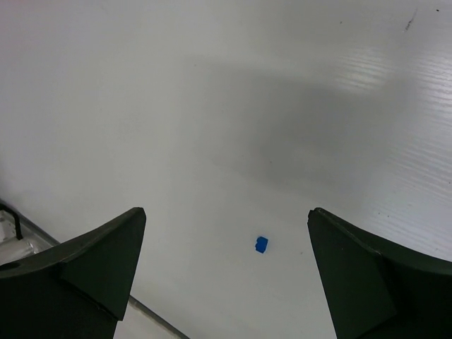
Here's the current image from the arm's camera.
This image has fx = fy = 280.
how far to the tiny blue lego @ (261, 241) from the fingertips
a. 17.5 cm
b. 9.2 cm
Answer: a
